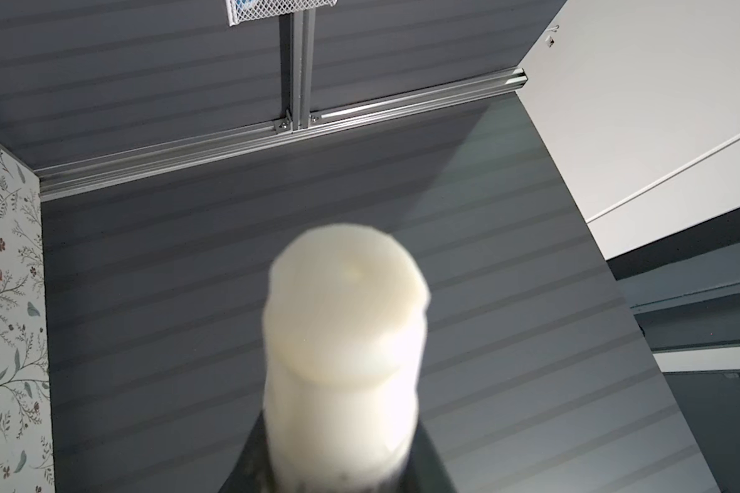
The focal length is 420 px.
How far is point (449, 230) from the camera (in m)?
0.771
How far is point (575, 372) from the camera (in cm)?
69.4
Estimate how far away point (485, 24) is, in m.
0.724
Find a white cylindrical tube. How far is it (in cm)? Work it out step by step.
Pixel: (348, 477)
Opposite edges: (265, 389), (416, 403)
Apparent size = √((416 - 265)² + (403 - 389)²) = 152 px
Physical size ≈ 2.6 cm
Distance from the camera = focal length × physical size / apparent size = 420 × 2.6 / 152 = 7.2 cm
